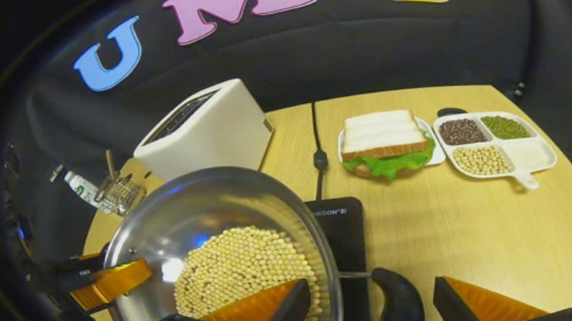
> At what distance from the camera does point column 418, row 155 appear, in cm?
Estimated at 25.3 centimeters.
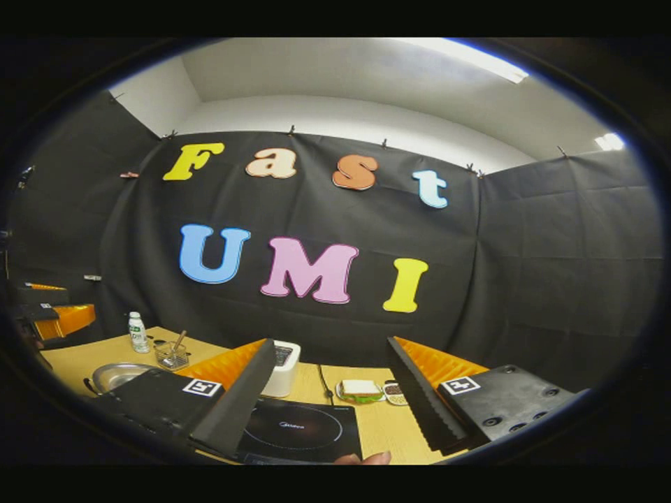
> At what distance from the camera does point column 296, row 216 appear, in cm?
Estimated at 89.8 centimeters.
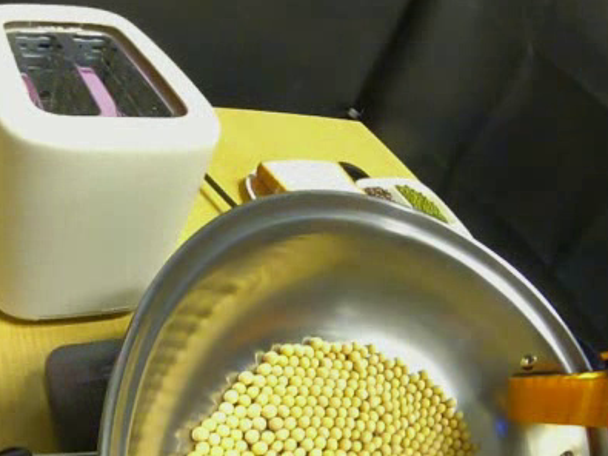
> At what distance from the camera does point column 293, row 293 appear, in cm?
Estimated at 24.3 centimeters.
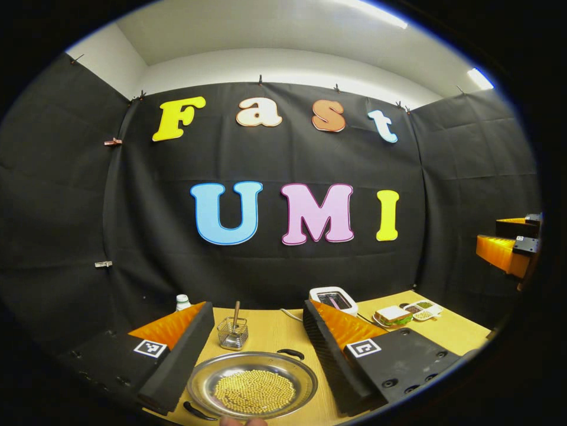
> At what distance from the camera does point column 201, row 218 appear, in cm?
Estimated at 82.3 centimeters.
